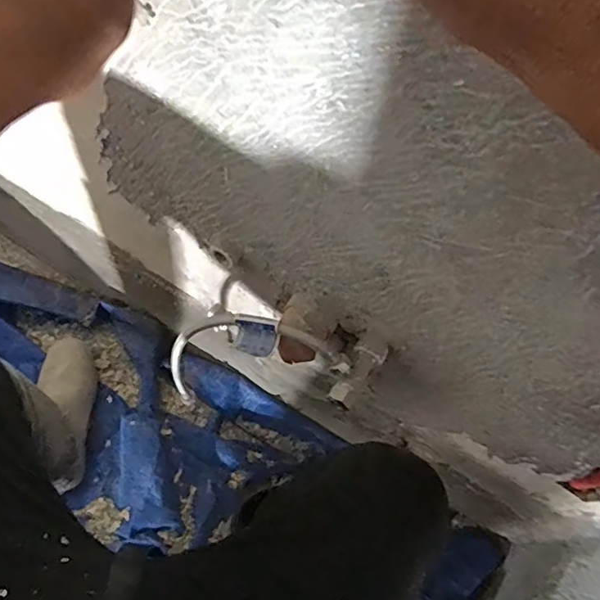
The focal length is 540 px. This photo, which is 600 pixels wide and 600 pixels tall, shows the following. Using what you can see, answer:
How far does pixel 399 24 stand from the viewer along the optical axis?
1.132 feet

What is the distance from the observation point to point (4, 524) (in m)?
0.462

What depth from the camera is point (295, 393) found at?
898 millimetres

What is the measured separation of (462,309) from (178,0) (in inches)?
13.64

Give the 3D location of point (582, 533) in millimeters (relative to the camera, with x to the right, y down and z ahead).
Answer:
(381, 323, 774)

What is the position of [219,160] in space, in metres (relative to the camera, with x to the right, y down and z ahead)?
(-0.080, -0.133, 0.535)

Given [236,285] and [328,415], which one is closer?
[236,285]

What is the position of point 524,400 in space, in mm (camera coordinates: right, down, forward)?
(223, 106, 581)

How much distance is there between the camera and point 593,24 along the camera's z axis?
6.01 inches

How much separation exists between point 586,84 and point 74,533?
20.20 inches

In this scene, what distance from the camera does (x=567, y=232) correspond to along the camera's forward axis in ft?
1.318

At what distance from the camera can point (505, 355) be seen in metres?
0.544

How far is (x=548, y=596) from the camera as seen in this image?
729 millimetres

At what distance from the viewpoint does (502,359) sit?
551 millimetres

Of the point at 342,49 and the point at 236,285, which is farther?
the point at 236,285

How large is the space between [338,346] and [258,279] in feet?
0.423

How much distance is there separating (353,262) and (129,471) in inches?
23.62

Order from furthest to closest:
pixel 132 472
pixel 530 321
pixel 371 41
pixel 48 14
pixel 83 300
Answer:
pixel 83 300 → pixel 132 472 → pixel 530 321 → pixel 371 41 → pixel 48 14

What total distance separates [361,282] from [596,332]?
8.11 inches

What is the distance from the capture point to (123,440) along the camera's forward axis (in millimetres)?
924

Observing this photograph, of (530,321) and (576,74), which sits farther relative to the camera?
(530,321)

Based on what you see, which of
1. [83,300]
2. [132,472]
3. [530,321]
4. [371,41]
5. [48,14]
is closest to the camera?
[48,14]

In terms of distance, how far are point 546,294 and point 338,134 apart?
0.203 m
